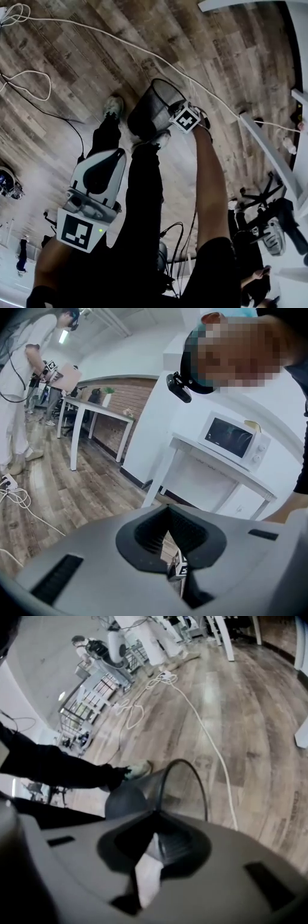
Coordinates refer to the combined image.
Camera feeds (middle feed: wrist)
What is the depth value of the surface at (215, 419)?
(A) 47 cm (B) 95 cm (C) 23 cm
(A)

Between the surface at (222, 448) and the surface at (196, 402), which is further from where the shot was taken?
(A) the surface at (196, 402) (B) the surface at (222, 448)
(A)

How far is the surface at (190, 430) from me, looking through this camera?
(A) 174 cm (B) 316 cm (C) 96 cm (D) 53 cm
(C)

